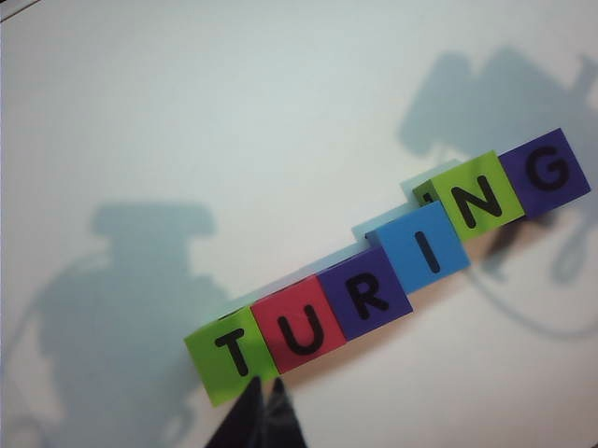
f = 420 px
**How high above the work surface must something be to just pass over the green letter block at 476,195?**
5.1 cm

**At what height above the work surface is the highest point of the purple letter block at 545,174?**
5.1 cm

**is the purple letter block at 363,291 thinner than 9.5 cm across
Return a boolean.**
True

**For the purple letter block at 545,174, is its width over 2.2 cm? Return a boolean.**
True

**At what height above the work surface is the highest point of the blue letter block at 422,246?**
5.1 cm

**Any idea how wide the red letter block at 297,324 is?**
4.9 cm

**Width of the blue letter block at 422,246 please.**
4.9 cm

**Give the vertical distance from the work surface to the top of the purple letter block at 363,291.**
5.1 cm

